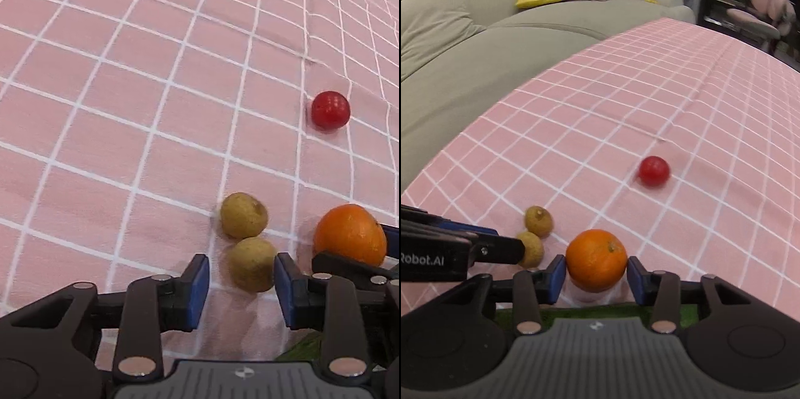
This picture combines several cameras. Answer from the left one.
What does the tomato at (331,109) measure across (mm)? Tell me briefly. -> The real width of the tomato at (331,109) is roughly 32 millimeters.
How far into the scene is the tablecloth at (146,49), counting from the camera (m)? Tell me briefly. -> From where the picture was taken, the tablecloth at (146,49) is about 0.223 meters away.
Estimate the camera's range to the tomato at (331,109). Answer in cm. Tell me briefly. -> From where the picture was taken, the tomato at (331,109) is about 24.7 centimeters away.
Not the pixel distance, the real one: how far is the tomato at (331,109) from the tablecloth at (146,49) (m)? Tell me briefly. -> The distance from the tomato at (331,109) to the tablecloth at (146,49) is 0.135 meters.
